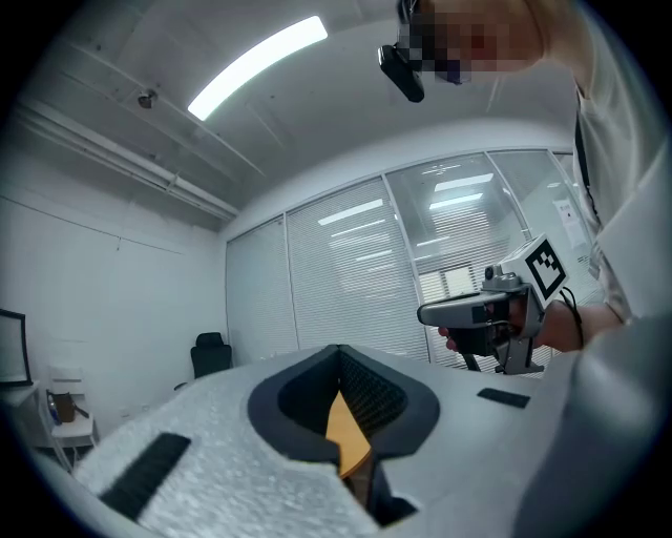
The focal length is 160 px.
What's the depth to pixel 227,330? Use m. Round it. Return JSON.
=> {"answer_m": 1.8}
What's the camera depth reading for pixel 434,220? Use m. Round it. Return JSON.
=> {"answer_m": 1.1}
Tell me how far into the scene pixel 258,254 sits, measured from the camera. Use m. Round it. Return JSON.
=> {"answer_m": 1.7}
how far away is pixel 272,164 from the camera in this shot
Use m. Round it. Return JSON.
=> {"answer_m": 2.0}
How far does the camera sit from pixel 418,241? Use m. Round it. Return JSON.
=> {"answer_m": 1.2}
Find the distance between pixel 465,216 and the camera. Use m. Round it. Return JSON.
=> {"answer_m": 1.0}
How far away does pixel 253,274 sit from the point where this was shot? Use m. Round it. Return JSON.
=> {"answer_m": 1.7}
